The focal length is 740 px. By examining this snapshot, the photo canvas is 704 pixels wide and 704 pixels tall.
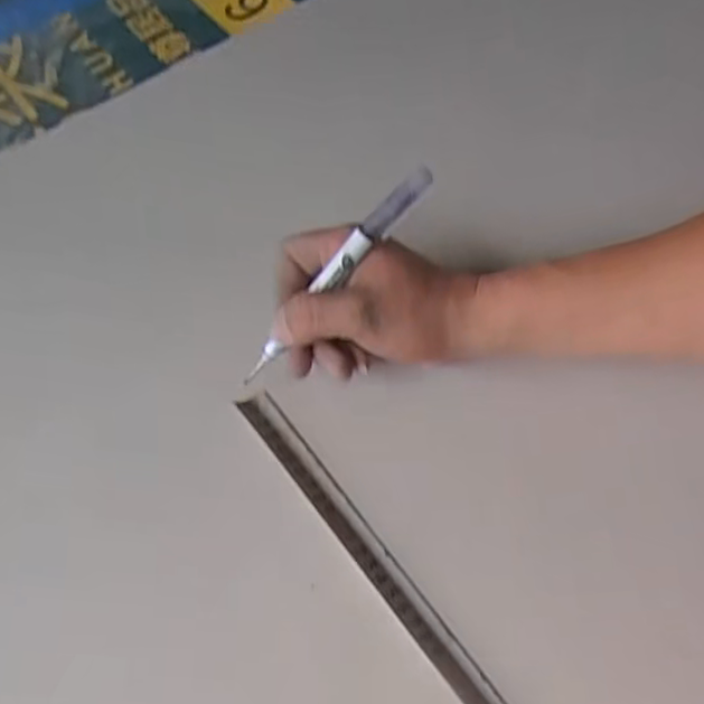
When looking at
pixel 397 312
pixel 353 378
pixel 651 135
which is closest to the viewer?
pixel 397 312

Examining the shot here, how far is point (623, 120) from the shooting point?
2.539ft

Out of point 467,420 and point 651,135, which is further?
point 651,135

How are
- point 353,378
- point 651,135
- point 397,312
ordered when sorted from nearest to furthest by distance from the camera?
point 397,312 < point 353,378 < point 651,135

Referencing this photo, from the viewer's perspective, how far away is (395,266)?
410 millimetres

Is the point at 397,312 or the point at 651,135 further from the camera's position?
the point at 651,135

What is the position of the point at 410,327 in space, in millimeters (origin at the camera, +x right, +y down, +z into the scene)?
(33, -11, 407)

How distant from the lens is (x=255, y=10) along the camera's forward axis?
2.355 ft

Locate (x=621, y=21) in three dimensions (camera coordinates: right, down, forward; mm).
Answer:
(262, -312, 742)

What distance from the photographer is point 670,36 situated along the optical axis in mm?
748

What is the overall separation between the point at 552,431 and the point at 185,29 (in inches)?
20.07

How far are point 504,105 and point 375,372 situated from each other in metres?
0.42

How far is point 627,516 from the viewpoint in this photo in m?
0.43

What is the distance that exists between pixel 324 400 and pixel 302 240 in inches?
3.69

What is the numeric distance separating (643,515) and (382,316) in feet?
0.66

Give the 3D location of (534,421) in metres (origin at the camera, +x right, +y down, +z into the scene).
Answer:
(0.110, 0.043, 0.436)

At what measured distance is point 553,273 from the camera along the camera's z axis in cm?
40.6

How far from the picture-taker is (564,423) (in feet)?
1.43

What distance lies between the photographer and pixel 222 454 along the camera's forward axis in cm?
44.6

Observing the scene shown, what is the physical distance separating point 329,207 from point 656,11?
36.6 cm

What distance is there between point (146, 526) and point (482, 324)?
22.3cm

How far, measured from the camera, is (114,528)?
1.394ft
